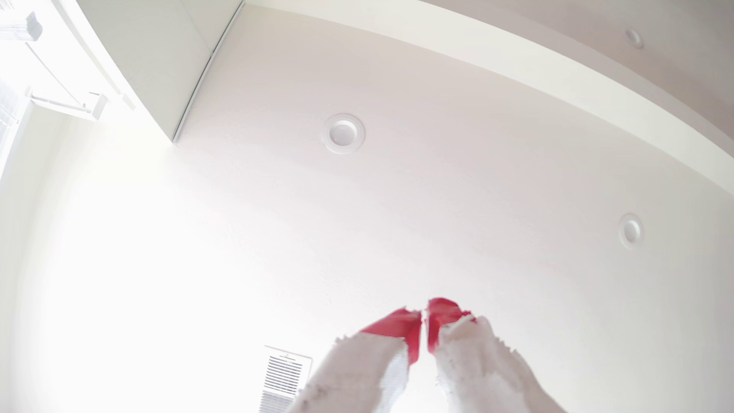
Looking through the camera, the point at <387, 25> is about 40.0 inches away.
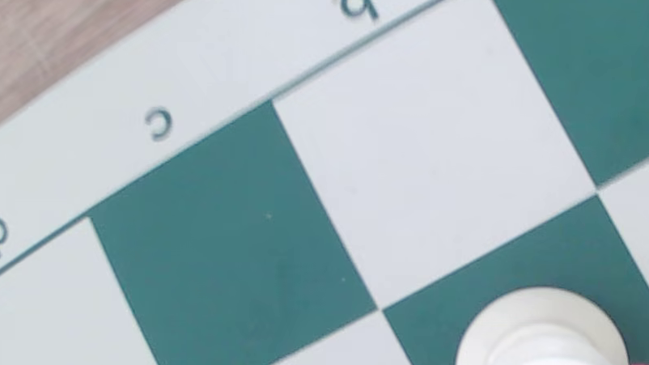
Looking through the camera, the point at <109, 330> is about 6.3 inches away.
